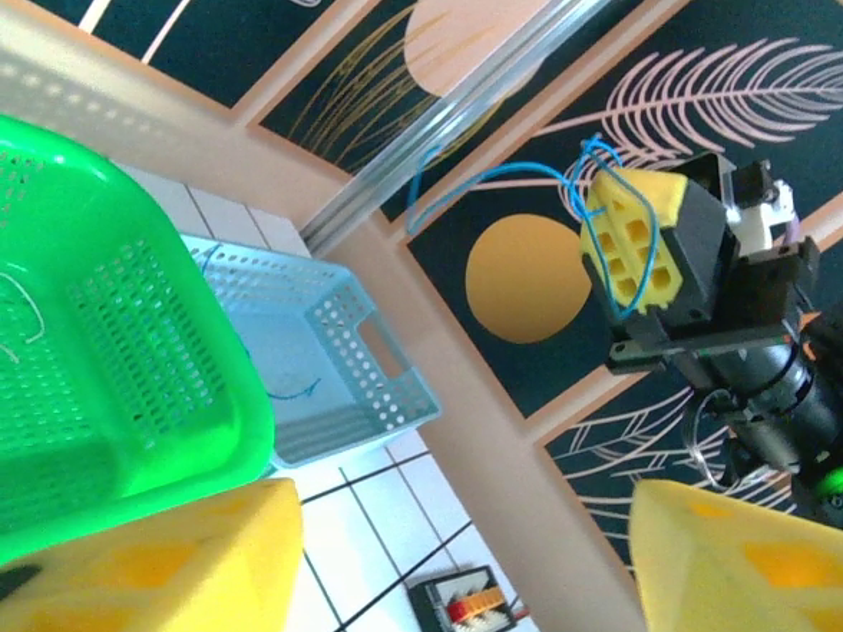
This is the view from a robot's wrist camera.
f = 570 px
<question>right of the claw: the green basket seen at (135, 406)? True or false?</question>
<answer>False.</answer>
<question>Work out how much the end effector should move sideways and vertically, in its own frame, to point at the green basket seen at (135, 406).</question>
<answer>The alignment correction needed for the green basket seen at (135, 406) in the end effector's frame is 21.7 centimeters left and 15.8 centimeters down.</answer>
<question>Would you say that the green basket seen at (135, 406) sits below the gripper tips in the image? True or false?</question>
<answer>False.</answer>
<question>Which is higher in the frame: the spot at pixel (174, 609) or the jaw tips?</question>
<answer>In the frame, the jaw tips appear higher than the spot at pixel (174, 609).</answer>
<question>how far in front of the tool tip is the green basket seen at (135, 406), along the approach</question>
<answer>The fingertips would come level with the green basket seen at (135, 406) after a forward move of 23.6 centimeters.</answer>
